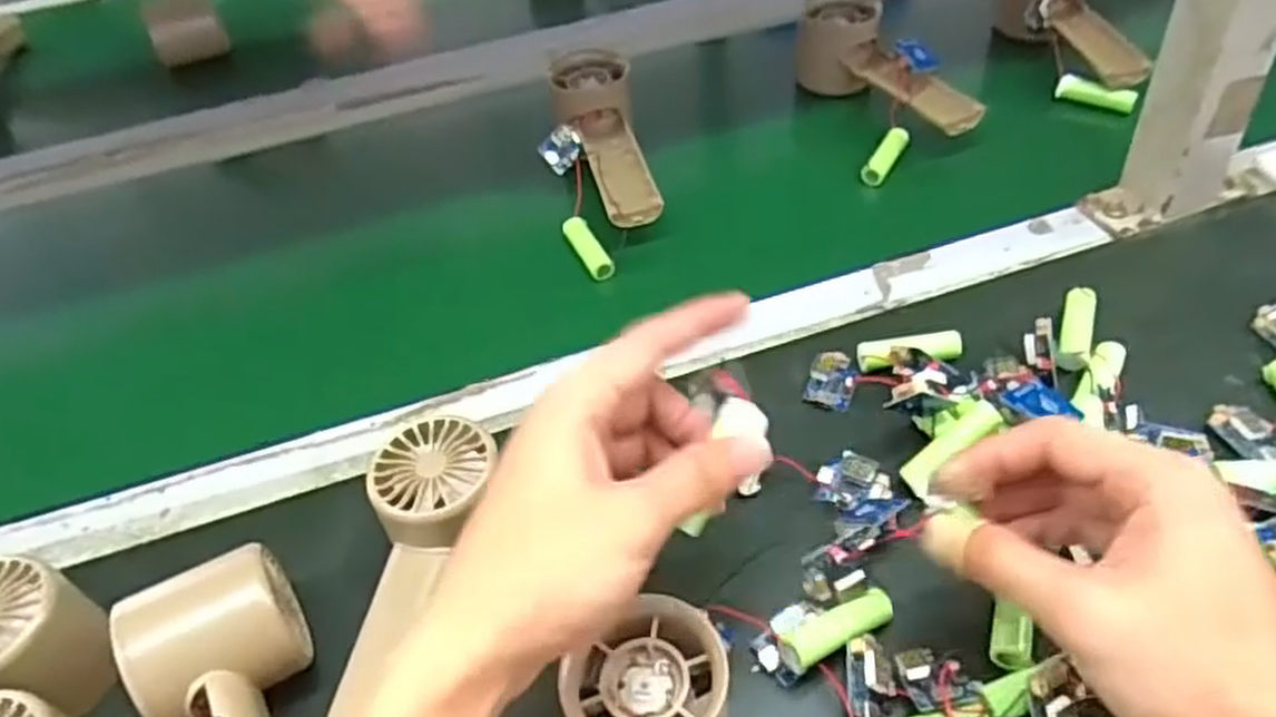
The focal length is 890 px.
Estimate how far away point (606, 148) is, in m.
0.55
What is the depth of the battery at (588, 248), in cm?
53.9
